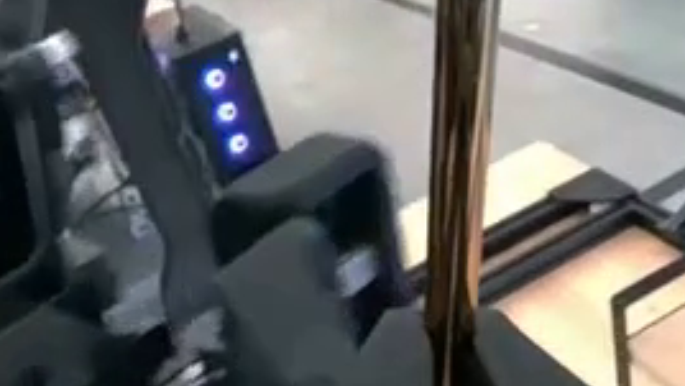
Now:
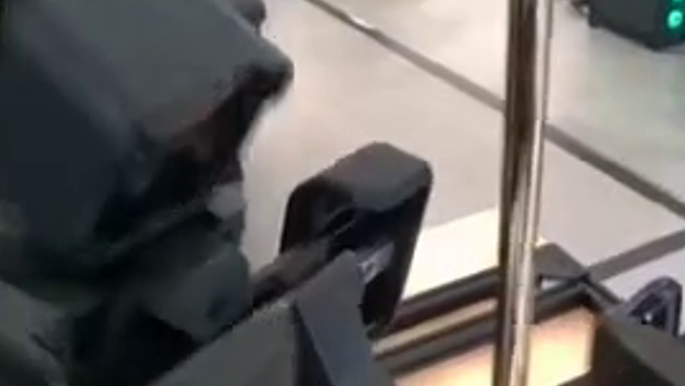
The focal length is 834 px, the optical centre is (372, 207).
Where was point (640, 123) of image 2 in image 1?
[670, 43]
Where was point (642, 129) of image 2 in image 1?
[673, 48]
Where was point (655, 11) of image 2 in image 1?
out of view
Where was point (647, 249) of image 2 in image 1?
out of view
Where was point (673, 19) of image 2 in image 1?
out of view
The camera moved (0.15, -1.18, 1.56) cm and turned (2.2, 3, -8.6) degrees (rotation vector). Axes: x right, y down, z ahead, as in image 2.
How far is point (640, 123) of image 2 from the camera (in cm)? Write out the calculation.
In image 1: (670, 43)
Lens distortion: small
With the camera's turn undone = (670, 43) rotated by (-2.2, -3, 8.6) degrees = (638, 120)
Shift in y = 120 - 123 = -3 px, too small to triangulate
Estimated depth ≈ 300.9 cm
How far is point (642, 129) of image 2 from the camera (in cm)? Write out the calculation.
In image 1: (673, 48)
Lens distortion: small
With the camera's turn undone = (673, 48) rotated by (-2.2, -3, 8.6) degrees = (641, 126)
Shift in y = 126 - 129 = -3 px, too small to triangulate
Estimated depth ≈ 296.7 cm
